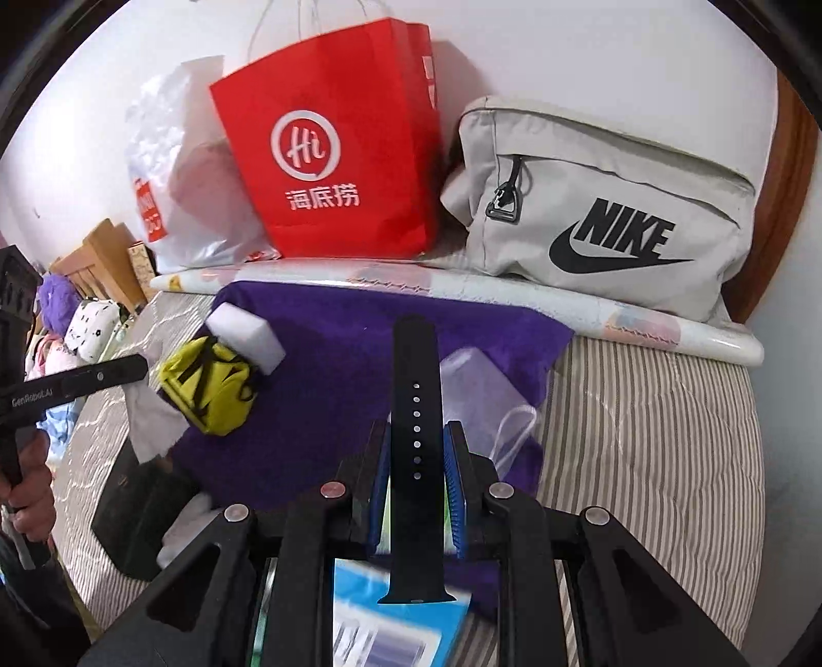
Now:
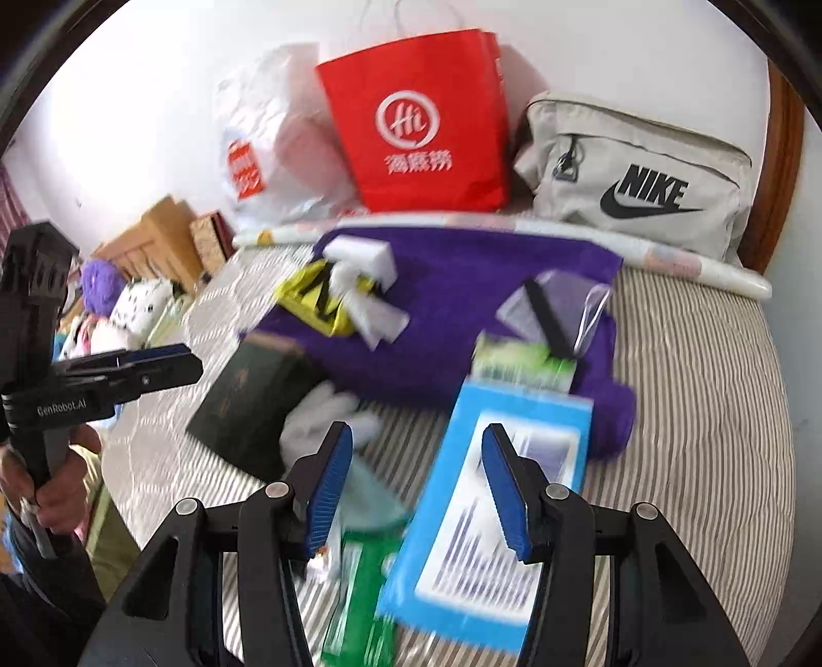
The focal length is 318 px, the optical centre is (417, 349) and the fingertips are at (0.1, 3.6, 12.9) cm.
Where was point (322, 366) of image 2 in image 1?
[195, 477]
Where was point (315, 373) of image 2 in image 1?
[189, 483]
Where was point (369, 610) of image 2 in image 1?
out of view
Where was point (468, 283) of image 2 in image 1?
[369, 363]
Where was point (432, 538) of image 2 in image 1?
out of view
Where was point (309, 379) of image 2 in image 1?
[184, 490]
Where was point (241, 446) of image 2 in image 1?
[127, 557]
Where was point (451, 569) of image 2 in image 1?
out of view
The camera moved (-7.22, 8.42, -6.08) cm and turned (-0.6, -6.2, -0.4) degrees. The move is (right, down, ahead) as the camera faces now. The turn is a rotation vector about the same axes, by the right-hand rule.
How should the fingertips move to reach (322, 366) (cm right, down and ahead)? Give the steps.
In image 1: (195, 477)
Lens distortion: too large to triangulate
Estimated depth ~ 27.2 cm
Right of the camera ~ -8.4 cm
Down from the camera ~ 1.5 cm
Offset = (right, down, depth) - fingertips = (-8.4, 1.5, 27.2) - (0.1, 3.6, 12.9) = (-8.5, -2.1, 14.3) cm
Between the fingers? no
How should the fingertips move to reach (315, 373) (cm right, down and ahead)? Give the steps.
In image 1: (189, 483)
Lens distortion: too large to triangulate
Estimated depth ~ 27.0 cm
Right of the camera ~ -9.0 cm
Down from the camera ~ 2.1 cm
Offset = (right, down, depth) - fingertips = (-9.0, 2.1, 27.0) - (0.1, 3.6, 12.9) = (-9.1, -1.5, 14.1) cm
Between the fingers? no
